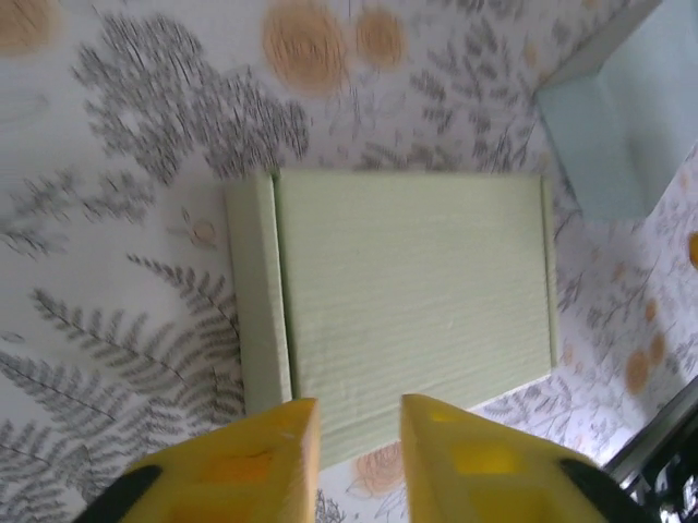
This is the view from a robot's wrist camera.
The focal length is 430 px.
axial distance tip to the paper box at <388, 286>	0.068 m
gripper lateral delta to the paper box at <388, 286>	Right by 0.011 m
